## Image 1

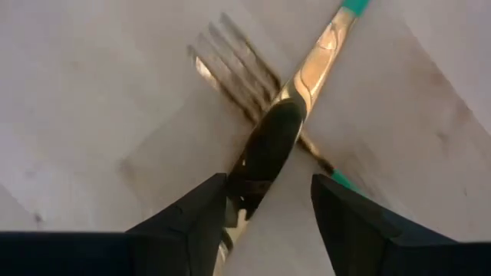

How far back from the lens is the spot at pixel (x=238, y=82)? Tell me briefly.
Approximately 0.106 m.
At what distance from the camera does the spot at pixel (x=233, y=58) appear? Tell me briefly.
Roughly 0.105 m.
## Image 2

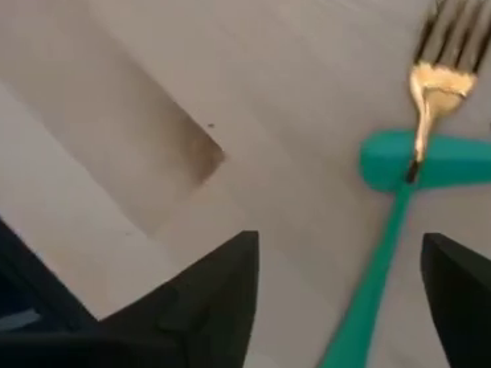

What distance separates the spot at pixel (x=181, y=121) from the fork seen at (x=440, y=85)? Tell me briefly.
About 0.095 m, straight-line.
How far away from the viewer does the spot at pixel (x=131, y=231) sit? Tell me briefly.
About 0.182 m.
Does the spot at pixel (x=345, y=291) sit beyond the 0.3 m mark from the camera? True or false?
False
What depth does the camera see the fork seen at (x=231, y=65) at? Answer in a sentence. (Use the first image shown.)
The fork seen at (x=231, y=65) sits about 0.105 m away.
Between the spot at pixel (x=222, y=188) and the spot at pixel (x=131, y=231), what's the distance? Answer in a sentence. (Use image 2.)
It comes to 0.044 m.
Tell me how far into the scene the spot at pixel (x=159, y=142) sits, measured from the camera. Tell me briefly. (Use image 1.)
Around 0.110 m.
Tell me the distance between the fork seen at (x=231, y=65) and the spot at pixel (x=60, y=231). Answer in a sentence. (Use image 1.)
It comes to 0.111 m.
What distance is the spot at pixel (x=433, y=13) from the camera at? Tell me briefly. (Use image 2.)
Looks like 0.135 m.
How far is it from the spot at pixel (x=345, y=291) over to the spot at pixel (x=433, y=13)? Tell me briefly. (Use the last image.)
Just about 0.103 m.
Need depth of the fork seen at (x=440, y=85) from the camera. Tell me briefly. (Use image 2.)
0.137 m or so.
